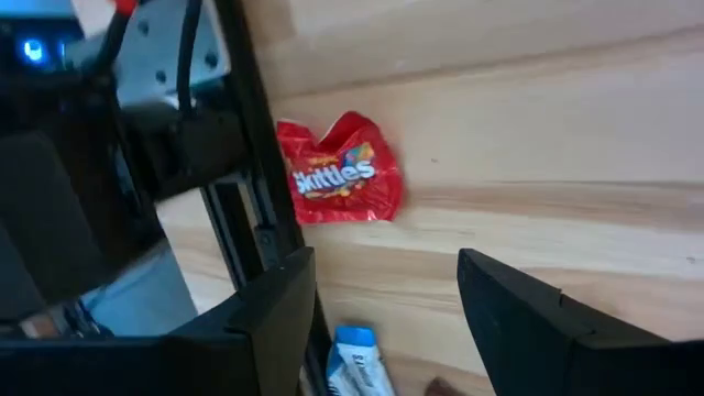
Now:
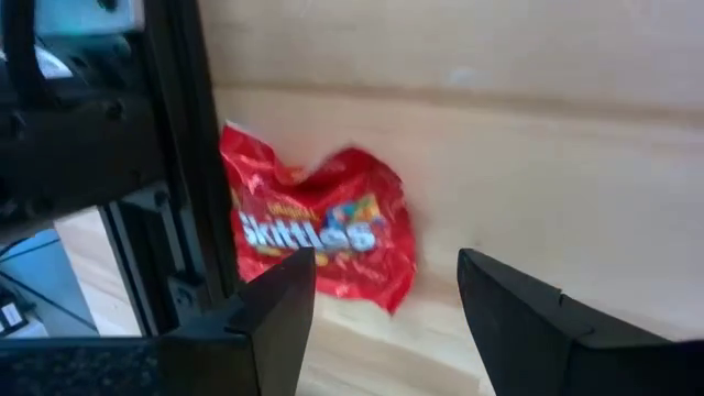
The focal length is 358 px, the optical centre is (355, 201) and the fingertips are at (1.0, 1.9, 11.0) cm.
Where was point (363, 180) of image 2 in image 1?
[359, 133]
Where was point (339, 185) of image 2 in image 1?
[347, 139]
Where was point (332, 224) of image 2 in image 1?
[347, 164]
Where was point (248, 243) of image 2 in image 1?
[299, 194]
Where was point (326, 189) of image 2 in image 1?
[340, 143]
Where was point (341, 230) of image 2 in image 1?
[353, 167]
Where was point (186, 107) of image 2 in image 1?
[255, 114]
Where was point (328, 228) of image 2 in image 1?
[345, 166]
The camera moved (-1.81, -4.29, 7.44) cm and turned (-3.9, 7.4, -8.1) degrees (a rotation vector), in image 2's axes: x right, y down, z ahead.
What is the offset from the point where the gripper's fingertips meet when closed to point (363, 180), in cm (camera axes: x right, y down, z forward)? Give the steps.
Same point in image 1: (359, 133)
Lens distortion: small
With the camera's turn undone = (359, 133) rotated by (3.9, -7.4, 8.1) degrees = (324, 105)
Disparity in y = 105 - 180 = -75 px
Pixels from centre = 105 - 201 = -96 px
Depth = (focal length * move down - pixels from centre * move ahead) / disparity = (358 * (-4.29) - (-96) * 7.44) / (-75) = (-1535.82 - (-714.24)) / (-75) = -821.58 / (-75) = 11.0 cm
Right of the camera = (x - centre x) * depth / focal length = (363 - 355) * 11.0 / 358 = 0.2 cm
Down from the camera = (y - centre y) * depth / focal length = (180 - 201) * 11.0 / 358 = -0.6 cm
Offset = (right, down, depth) - fingertips = (0.2, -0.6, 11.0) - (1.0, 1.9, 11.0) = (-0.8, -2.5, 0.0) cm
Between the fingers? no
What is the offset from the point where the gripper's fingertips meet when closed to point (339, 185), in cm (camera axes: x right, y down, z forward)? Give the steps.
Same point in image 1: (347, 139)
Lens distortion: small
With the camera's turn undone = (347, 139) rotated by (3.9, -7.4, 8.1) degrees = (311, 109)
Disparity in y = 109 - 185 = -76 px
Pixels from centre = 109 - 201 = -92 px
Depth = (focal length * move down - pixels from centre * move ahead) / disparity = (358 * (-4.29) - (-92) * 7.44) / (-76) = (-1535.82 - (-684.48)) / (-76) = -851.34 / (-76) = 11.2 cm
Right of the camera = (x - centre x) * depth / focal length = (339 - 355) * 11.2 / 358 = -0.5 cm
Down from the camera = (y - centre y) * depth / focal length = (185 - 201) * 11.2 / 358 = -0.5 cm
Offset = (right, down, depth) - fingertips = (-0.5, -0.5, 11.2) - (1.0, 1.9, 11.0) = (-1.5, -2.4, 0.2) cm
Between the fingers? no
